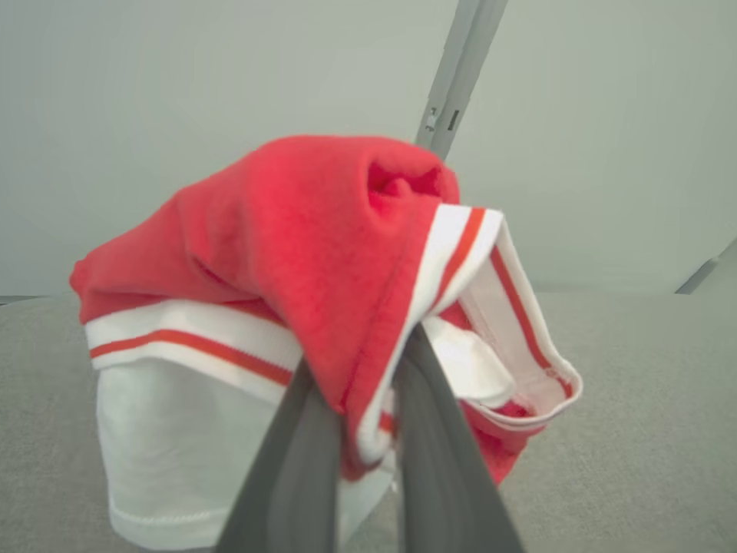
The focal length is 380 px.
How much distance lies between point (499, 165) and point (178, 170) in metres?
0.559

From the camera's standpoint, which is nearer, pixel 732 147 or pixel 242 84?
pixel 242 84

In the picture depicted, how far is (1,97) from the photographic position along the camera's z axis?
17.17 inches

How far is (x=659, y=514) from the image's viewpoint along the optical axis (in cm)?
32.9

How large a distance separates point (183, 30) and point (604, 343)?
0.670 metres

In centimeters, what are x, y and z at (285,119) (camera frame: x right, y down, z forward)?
(-12.4, -23.4, 54.5)

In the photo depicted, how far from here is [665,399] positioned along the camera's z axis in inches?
17.56

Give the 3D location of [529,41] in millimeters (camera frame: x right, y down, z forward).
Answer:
(246, -359, 560)

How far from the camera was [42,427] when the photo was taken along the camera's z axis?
265 mm

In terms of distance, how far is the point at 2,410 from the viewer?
26.7cm

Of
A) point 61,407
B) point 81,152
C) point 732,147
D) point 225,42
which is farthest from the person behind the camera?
point 732,147

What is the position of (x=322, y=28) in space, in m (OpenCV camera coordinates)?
(-0.060, -0.328, 0.477)

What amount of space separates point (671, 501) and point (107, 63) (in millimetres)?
778

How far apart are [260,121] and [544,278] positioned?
78.3 cm

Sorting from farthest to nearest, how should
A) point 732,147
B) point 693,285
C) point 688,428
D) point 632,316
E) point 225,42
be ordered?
point 693,285 → point 732,147 → point 632,316 → point 225,42 → point 688,428

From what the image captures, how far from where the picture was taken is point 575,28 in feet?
1.837

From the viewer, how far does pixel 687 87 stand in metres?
0.673

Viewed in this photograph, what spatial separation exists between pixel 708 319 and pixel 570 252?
1.092 ft

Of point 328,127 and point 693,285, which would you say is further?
point 693,285

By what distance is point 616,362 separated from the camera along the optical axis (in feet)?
1.560

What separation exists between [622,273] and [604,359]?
698 mm

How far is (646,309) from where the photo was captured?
600mm

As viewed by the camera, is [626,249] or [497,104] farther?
[626,249]
